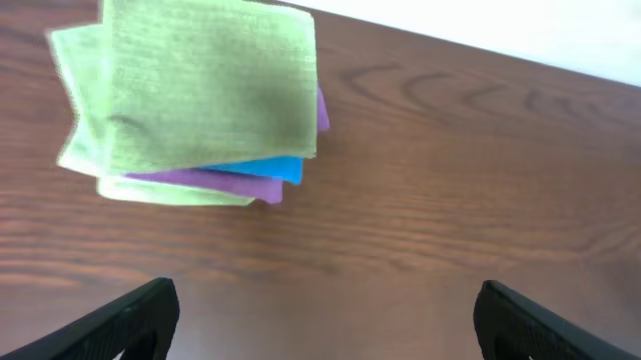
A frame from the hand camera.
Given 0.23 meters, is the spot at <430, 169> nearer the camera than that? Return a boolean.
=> false
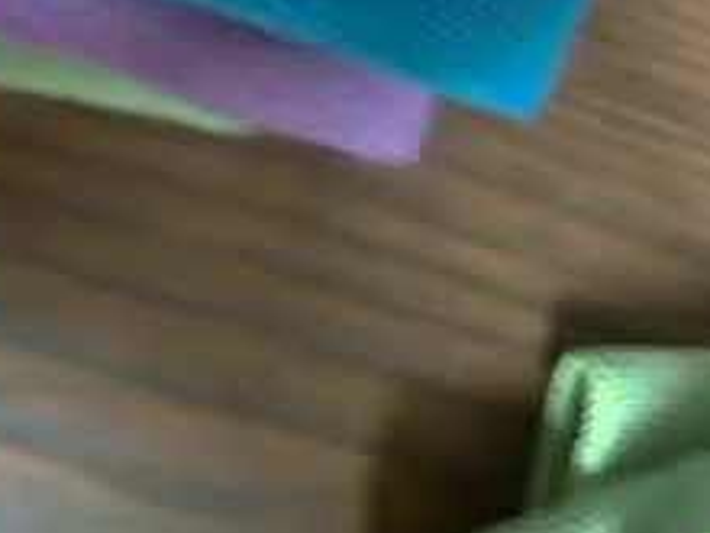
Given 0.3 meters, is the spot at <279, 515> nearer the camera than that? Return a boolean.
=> true
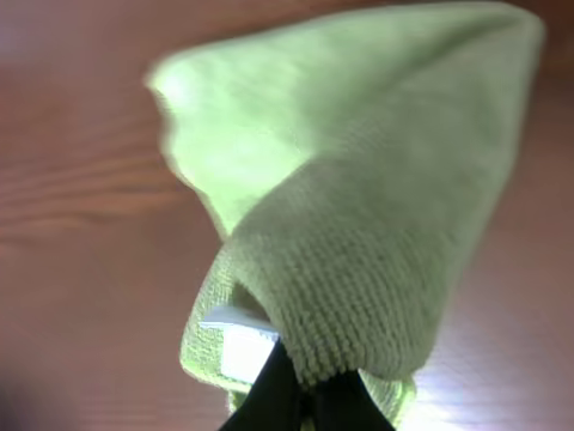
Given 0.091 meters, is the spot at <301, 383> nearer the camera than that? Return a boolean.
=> true
